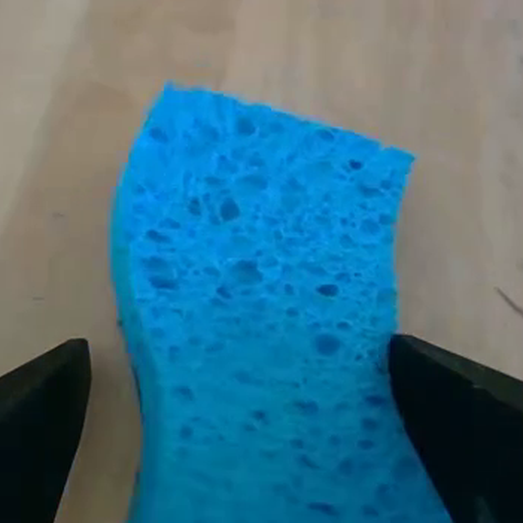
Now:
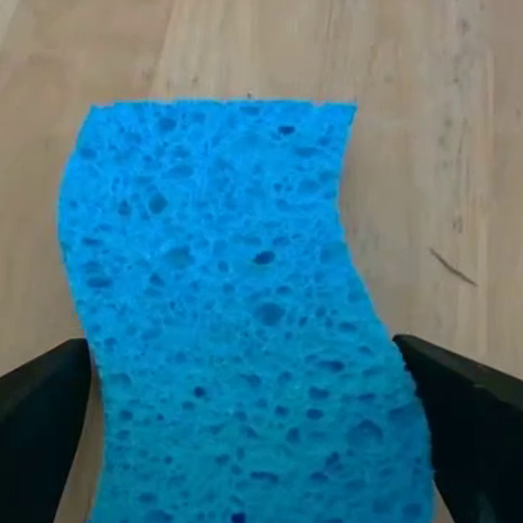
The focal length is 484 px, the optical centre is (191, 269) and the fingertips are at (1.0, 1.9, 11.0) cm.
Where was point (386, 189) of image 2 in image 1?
[451, 228]
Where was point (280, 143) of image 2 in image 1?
[349, 177]
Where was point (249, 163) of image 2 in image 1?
[320, 189]
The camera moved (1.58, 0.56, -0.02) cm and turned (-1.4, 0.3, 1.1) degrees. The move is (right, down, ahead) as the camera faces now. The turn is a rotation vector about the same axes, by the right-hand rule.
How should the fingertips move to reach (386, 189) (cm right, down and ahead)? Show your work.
Same point in image 1: (451, 228)
Lens distortion: small
Without the rotation = (451, 228) rotated by (1.4, -0.3, -1.1) degrees = (447, 211)
Parallax in x = 447 - 386 = 61 px
Pixels from centre = 447 - 191 = 256 px
Depth = (focal length * move right - pixels from centre * move ahead) / parallax = (484 * 1.58 - 256 * (-0.02)) / 61 = (764.72 - (-5.12)) / 61 = 769.84 / 61 = 12.6 cm
Right of the camera = (x - centre x) * depth / focal length = (386 - 191) * 12.6 / 484 = 5.1 cm
Down from the camera = (y - centre y) * depth / focal length = (189 - 269) * 12.6 / 484 = -2.1 cm
From the fingertips = (right, down, depth) - fingertips = (5.1, -2.1, 12.6) - (1.0, 1.9, 11.0) = (4.1, -4.0, 1.6) cm
Is that point where the fingertips would close? no
